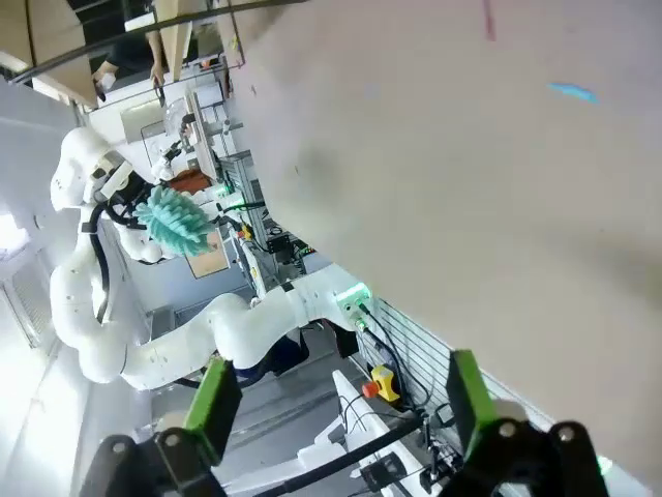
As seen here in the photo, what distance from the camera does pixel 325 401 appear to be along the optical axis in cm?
414.7

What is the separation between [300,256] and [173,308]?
12.336 feet

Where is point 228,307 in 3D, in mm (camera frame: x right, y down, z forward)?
(-245, 121, 857)

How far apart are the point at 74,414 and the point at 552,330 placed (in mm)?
3498

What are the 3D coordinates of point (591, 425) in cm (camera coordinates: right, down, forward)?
(20.8, 13.5, 22.6)

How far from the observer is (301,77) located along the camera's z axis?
1.619 feet

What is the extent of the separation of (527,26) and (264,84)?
22.67 inches

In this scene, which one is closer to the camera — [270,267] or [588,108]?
[588,108]

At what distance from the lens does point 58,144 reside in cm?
421.3

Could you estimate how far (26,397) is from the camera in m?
1.906

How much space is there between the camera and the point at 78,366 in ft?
9.621

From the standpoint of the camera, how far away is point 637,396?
0.588 ft

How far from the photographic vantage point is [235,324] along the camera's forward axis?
81.3 cm

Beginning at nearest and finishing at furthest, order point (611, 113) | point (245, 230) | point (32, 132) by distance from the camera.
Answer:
point (611, 113)
point (245, 230)
point (32, 132)

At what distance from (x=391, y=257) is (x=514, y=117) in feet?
0.869

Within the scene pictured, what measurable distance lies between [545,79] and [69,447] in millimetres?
3343

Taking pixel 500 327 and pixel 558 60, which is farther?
pixel 500 327

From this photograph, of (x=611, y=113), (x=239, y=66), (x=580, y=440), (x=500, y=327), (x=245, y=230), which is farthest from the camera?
(x=245, y=230)

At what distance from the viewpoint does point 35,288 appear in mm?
2669

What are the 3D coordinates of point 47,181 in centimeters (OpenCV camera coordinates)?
(-347.6, -90.5, 356.5)

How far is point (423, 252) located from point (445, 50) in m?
0.209

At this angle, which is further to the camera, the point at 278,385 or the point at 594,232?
the point at 278,385

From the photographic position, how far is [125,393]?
147.59 inches
